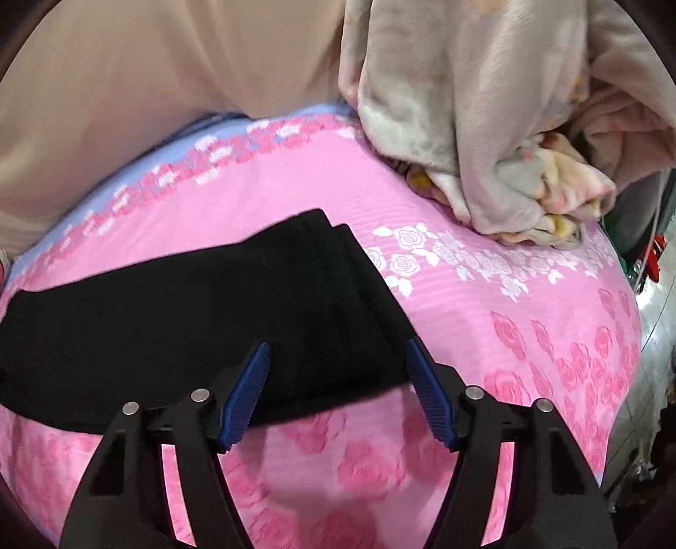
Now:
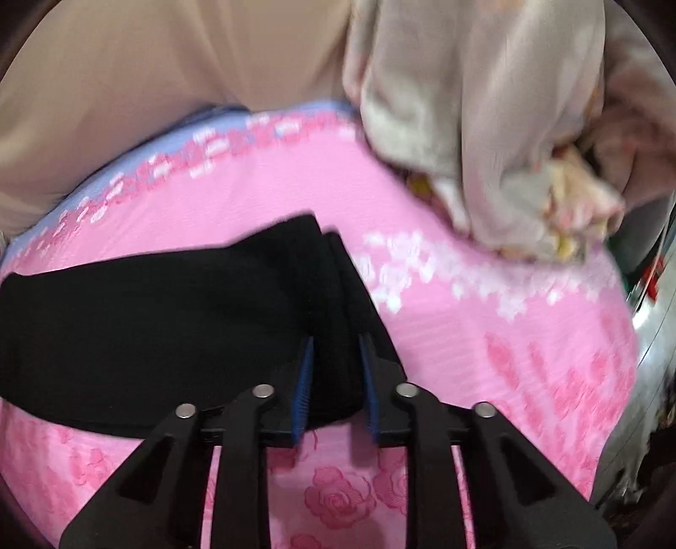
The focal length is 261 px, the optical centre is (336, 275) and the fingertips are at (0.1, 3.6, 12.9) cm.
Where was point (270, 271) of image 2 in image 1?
[280, 265]
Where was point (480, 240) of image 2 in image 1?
[480, 228]
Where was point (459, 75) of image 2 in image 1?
[450, 74]
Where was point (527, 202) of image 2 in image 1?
[522, 189]
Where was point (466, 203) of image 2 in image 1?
[464, 193]
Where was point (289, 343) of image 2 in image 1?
[304, 331]
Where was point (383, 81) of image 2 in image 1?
[378, 83]
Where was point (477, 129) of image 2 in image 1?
[470, 124]
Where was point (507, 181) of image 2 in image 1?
[501, 171]
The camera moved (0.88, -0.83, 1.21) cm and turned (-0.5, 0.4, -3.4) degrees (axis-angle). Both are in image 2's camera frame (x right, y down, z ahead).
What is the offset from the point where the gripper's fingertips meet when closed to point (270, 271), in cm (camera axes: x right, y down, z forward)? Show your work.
Same point in image 1: (280, 265)
Lens distortion: small
Without the rotation = (280, 265) rotated by (0.5, -0.4, 3.4) degrees = (279, 259)
Shift in y = 259 - 271 = -12 px
Pixels from centre = 259 - 275 = -16 px
Depth = (focal length * move down - pixels from centre * move ahead) / shift = (261 * (-0.83) - (-16) * 1.21) / (-12) = (-216.63 - (-19.36)) / (-12) = -197.27 / (-12) = 16.4 cm
Right of the camera = (x - centre x) * depth / focal length = (270 - 336) * 16.4 / 261 = -4.1 cm
Down from the camera = (y - centre y) * depth / focal length = (271 - 275) * 16.4 / 261 = -0.3 cm
Offset = (right, down, depth) - fingertips = (-4.1, -0.3, 16.4) - (0.1, 3.6, 12.9) = (-4.2, -3.9, 3.5) cm
Would closing now pinch that exact spot? no
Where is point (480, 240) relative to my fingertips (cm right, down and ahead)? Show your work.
Same point in image 1: (480, 228)
Lens distortion: too large to triangulate
Depth by eye: about 20.3 cm
Right of the camera: about 12.6 cm
Down from the camera: about -3.1 cm
Offset = (right, down, depth) - fingertips = (12.6, -3.1, 20.3) - (0.1, 3.6, 12.9) = (12.5, -6.7, 7.4) cm
Would closing now pinch that exact spot? no
